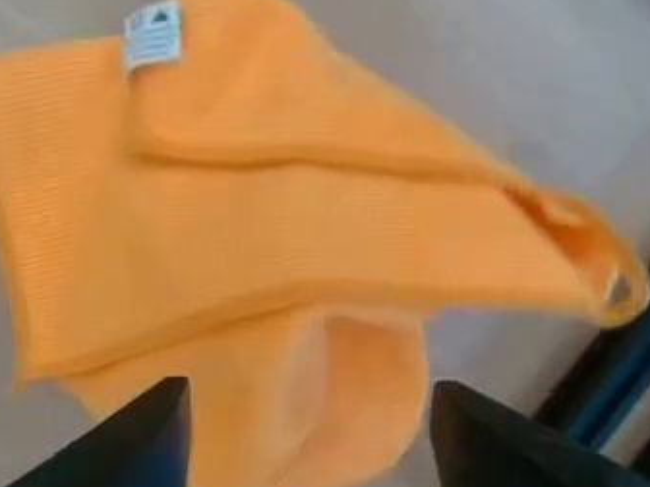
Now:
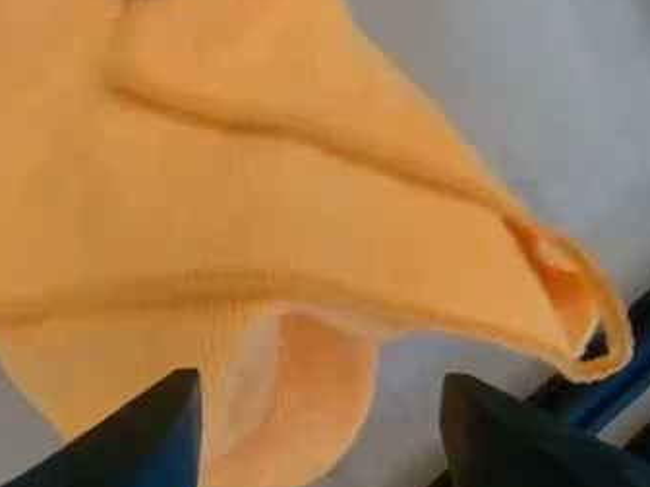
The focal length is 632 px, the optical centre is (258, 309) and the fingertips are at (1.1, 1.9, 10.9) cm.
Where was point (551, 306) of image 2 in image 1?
[568, 261]
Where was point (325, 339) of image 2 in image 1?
[369, 335]
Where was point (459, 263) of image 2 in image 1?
[470, 241]
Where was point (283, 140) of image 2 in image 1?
[289, 167]
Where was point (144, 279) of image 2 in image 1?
[194, 312]
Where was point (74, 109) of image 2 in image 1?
[106, 181]
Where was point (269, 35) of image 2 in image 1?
[259, 78]
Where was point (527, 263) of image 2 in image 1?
[536, 227]
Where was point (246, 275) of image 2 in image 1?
[279, 291]
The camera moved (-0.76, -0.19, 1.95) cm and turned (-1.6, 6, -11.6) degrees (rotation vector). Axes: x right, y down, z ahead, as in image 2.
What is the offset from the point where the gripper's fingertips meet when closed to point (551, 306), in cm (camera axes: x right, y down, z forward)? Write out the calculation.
In image 1: (568, 261)
Lens distortion: small
Without the rotation = (568, 261) rotated by (1.6, -6, 11.6) degrees = (495, 300)
Shift in x = 495 - 551 = -56 px
Pixels from centre = 495 - 258 = 237 px
Depth = (focal length * move right - pixels from centre * move ahead) / shift = (632 * (-0.76) - 237 * 1.95) / (-56) = (-480.32 - 462.15) / (-56) = -942.47 / (-56) = 16.8 cm
Right of the camera = (x - centre x) * depth / focal length = (551 - 258) * 16.8 / 632 = 7.8 cm
Down from the camera = (y - centre y) * depth / focal length = (306 - 309) * 16.8 / 632 = -0.1 cm
From the fingertips = (right, down, depth) - fingertips = (7.8, -0.1, 16.8) - (1.1, 1.9, 10.9) = (6.7, -2.0, 5.9) cm
Is that point where the fingertips would close? no
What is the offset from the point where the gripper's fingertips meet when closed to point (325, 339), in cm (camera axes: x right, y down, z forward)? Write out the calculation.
In image 1: (369, 335)
Lens distortion: small
Without the rotation = (369, 335) rotated by (1.6, -6, 11.6) degrees = (297, 332)
Shift in x = 297 - 325 = -28 px
Pixels from centre = 297 - 258 = 39 px
Depth = (focal length * move right - pixels from centre * move ahead) / shift = (632 * (-0.76) - 39 * 1.95) / (-28) = (-480.32 - 76.05) / (-28) = -556.37 / (-28) = 19.9 cm
Right of the camera = (x - centre x) * depth / focal length = (325 - 258) * 19.9 / 632 = 2.1 cm
Down from the camera = (y - centre y) * depth / focal length = (339 - 309) * 19.9 / 632 = 0.9 cm
From the fingertips = (right, down, depth) - fingertips = (2.1, 0.9, 19.9) - (1.1, 1.9, 10.9) = (1.0, -1.0, 9.0) cm
Is that point where the fingertips would close? no
